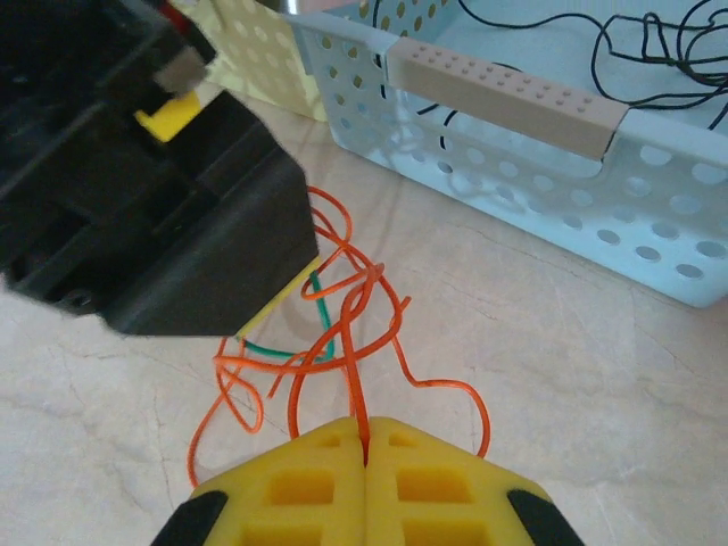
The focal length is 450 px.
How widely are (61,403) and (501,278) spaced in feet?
0.67

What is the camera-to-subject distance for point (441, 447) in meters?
0.08

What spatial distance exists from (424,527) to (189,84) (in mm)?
85

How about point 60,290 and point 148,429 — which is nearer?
point 60,290

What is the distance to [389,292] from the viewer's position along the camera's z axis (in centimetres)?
19.7

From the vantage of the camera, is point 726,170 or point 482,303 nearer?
point 726,170

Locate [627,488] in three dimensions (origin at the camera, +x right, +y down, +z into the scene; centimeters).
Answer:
(9.1, 7.2, 14.9)

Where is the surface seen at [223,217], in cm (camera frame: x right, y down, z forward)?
(-3.1, -1.3, 10.2)

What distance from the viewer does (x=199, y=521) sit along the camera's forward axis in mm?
58

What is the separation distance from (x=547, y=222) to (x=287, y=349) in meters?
0.12

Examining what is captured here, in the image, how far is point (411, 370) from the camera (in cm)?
18.2

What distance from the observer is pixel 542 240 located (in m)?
0.20

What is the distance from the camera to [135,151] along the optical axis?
0.08 m

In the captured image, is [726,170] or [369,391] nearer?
[726,170]

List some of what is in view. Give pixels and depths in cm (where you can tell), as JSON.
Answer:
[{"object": "light blue basket", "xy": [637, 226], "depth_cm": 15.3}, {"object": "pale desk", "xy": [569, 387], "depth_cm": 16.9}, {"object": "thin orange cable", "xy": [355, 364]}, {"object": "black cable", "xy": [645, 36]}]

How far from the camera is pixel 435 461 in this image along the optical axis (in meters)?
0.07

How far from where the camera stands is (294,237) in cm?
11.9

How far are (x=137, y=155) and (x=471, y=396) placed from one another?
5.58 inches
